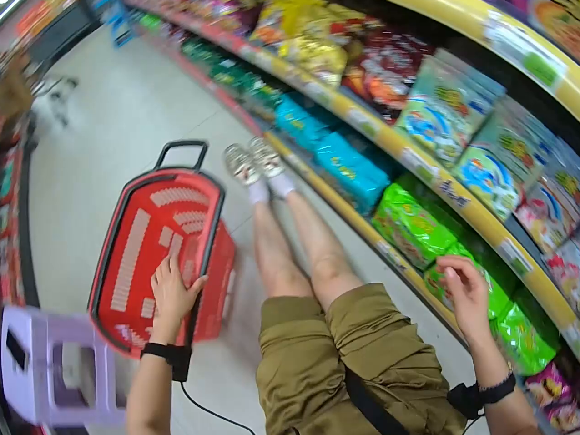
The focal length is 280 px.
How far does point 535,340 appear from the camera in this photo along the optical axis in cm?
39.2

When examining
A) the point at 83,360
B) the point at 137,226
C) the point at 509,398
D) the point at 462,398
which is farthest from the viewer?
the point at 83,360

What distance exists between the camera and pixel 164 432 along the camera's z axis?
0.888 feet

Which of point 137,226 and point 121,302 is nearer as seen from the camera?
point 121,302

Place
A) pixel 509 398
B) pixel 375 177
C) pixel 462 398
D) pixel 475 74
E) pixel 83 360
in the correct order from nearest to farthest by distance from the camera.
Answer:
1. pixel 509 398
2. pixel 462 398
3. pixel 475 74
4. pixel 375 177
5. pixel 83 360

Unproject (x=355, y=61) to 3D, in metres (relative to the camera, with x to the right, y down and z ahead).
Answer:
(0.131, -0.317, 0.496)

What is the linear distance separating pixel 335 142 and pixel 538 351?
707mm

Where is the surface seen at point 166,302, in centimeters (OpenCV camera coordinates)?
(-22.1, 15.0, 45.0)

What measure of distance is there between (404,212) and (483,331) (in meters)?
0.33

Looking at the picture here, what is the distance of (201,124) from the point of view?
46.00 inches

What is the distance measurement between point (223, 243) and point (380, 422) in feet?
2.01

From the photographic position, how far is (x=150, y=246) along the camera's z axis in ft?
2.50

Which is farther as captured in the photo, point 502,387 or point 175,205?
point 175,205

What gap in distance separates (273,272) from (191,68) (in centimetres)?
99.7

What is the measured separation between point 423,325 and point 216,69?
111.2cm

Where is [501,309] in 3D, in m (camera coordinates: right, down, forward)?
(0.462, 0.199, 0.457)

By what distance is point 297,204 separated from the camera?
82.1cm

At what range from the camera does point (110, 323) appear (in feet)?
1.87

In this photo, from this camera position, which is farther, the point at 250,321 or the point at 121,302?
the point at 250,321

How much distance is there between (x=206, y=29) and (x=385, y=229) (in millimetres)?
833

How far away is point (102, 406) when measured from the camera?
591 mm

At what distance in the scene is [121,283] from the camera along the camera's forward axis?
2.121ft

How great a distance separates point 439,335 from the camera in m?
0.70
